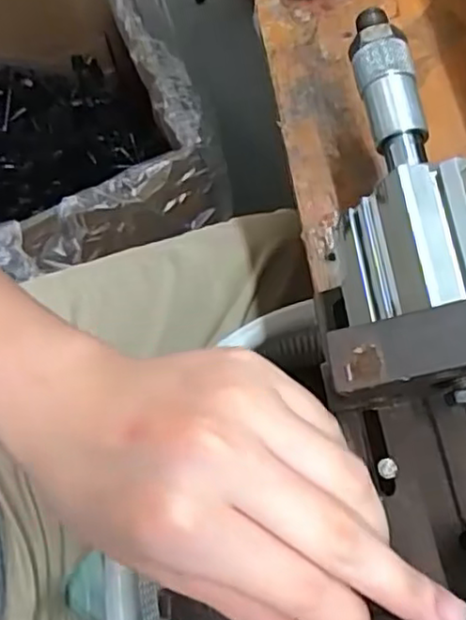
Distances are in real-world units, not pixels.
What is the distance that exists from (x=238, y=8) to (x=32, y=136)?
0.597m

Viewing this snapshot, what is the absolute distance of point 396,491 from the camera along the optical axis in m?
0.254

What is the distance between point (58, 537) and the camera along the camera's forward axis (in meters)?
0.461

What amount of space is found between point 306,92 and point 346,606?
0.243 m

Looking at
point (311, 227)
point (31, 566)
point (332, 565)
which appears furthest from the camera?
point (31, 566)

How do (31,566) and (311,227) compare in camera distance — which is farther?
(31,566)

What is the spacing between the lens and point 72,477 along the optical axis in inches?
8.11

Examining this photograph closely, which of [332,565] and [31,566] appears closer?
[332,565]

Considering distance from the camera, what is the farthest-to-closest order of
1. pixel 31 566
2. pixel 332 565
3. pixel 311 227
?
pixel 31 566, pixel 311 227, pixel 332 565

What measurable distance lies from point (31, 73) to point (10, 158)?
13.7cm

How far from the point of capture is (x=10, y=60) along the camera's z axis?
32.16 inches

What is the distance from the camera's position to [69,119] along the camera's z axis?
81.8 cm

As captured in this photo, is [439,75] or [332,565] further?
[439,75]

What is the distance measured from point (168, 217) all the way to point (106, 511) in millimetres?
485

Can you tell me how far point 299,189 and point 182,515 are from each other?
19.0 centimetres

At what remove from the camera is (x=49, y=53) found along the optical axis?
824mm

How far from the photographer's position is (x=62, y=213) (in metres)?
0.621

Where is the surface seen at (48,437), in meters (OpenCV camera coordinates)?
(-0.059, 0.041, 0.220)

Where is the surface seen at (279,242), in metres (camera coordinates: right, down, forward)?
(0.039, -0.055, 0.514)

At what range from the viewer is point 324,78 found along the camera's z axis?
1.089 feet

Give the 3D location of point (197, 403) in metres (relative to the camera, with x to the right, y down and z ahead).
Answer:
(-0.009, 0.027, 0.193)

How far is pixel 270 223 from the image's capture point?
534mm

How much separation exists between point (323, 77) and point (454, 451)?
0.658 ft
